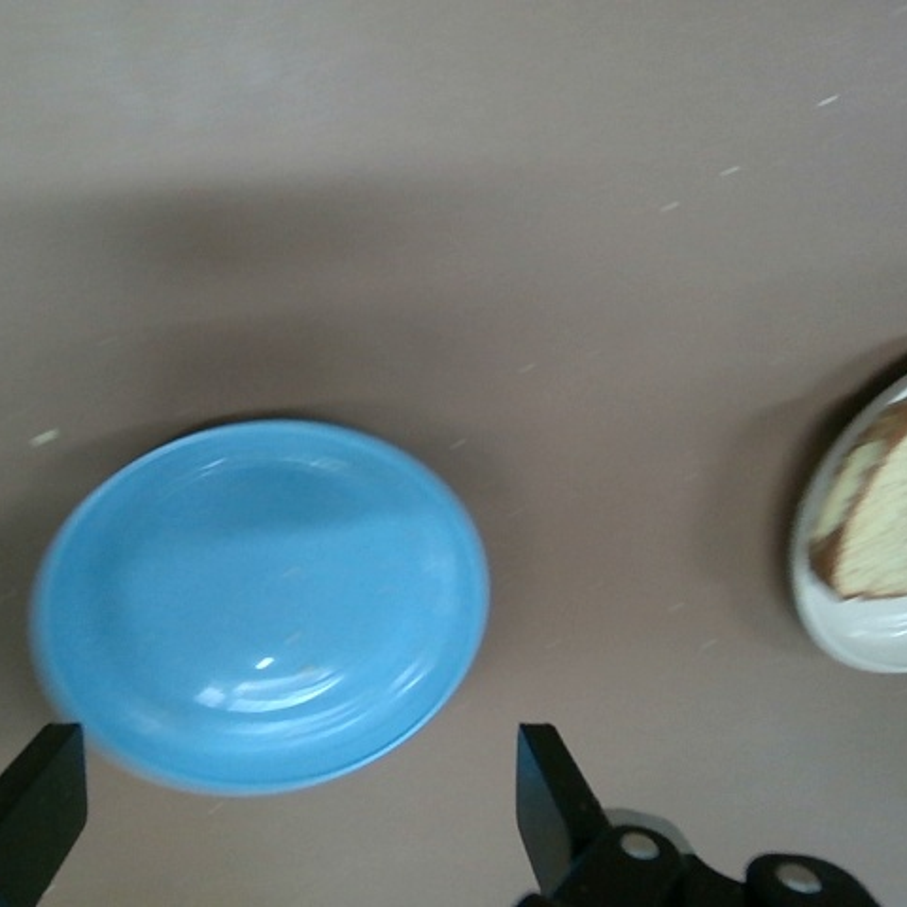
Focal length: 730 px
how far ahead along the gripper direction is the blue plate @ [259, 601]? The forward distance from the fingertips along the tool axis to the blue plate @ [259, 601] is 0.183 meters.
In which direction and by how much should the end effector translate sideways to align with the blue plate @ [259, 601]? The side-to-side move that centers the gripper on the blue plate @ [259, 601] is 0.033 meters left.
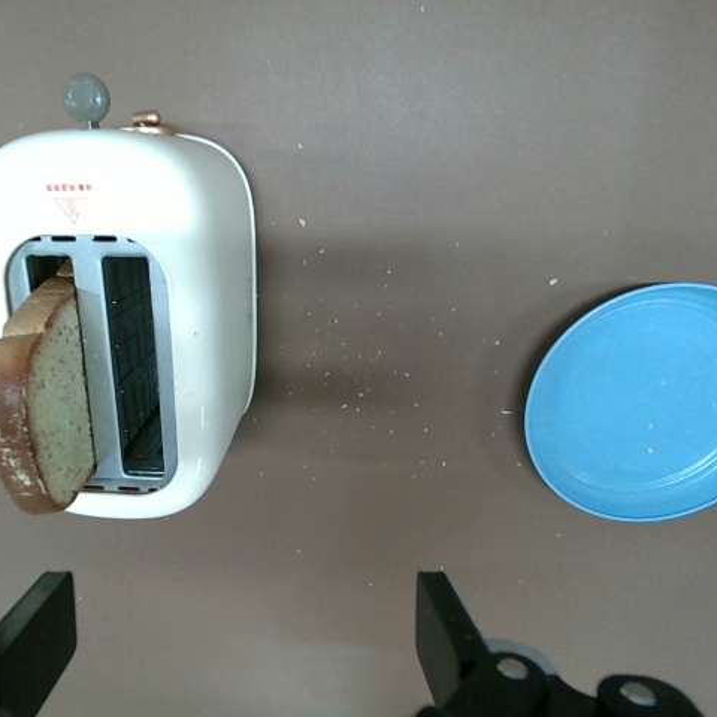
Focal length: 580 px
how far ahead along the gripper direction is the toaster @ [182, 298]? The forward distance from the fingertips along the tool axis to the toaster @ [182, 298] is 0.143 meters.
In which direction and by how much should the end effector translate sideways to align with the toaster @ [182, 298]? The side-to-side move that centers the gripper on the toaster @ [182, 298] is 0.042 meters left.
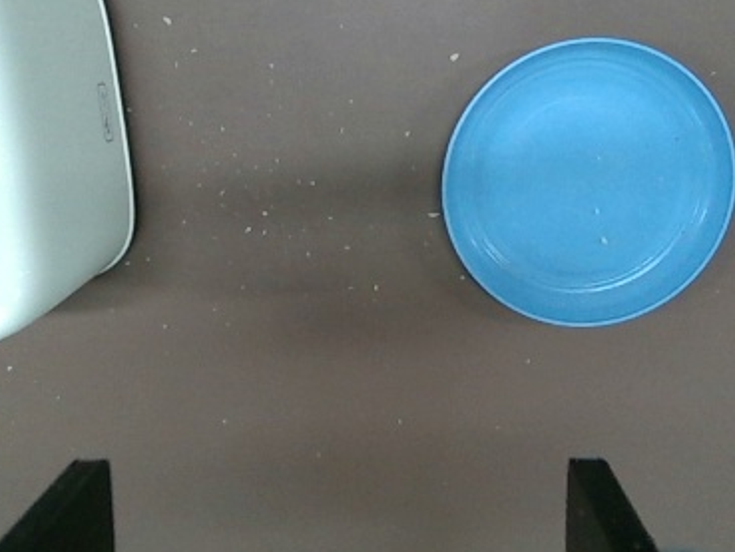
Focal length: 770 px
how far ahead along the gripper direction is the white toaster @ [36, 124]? The forward distance from the fingertips along the tool axis to the white toaster @ [36, 124] is 0.247 meters.
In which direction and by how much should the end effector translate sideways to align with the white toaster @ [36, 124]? The side-to-side move that centers the gripper on the white toaster @ [36, 124] is 0.177 meters left.
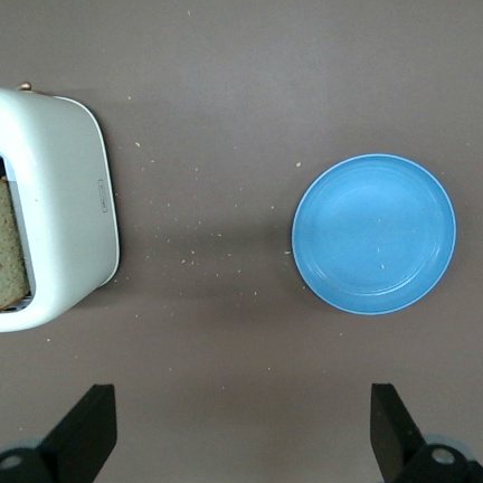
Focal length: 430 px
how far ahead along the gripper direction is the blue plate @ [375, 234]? The forward distance from the fingertips along the tool axis to the blue plate @ [375, 234] is 0.381 meters.
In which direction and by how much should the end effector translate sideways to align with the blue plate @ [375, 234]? The side-to-side move that centers the gripper on the blue plate @ [375, 234] is 0.138 meters right.
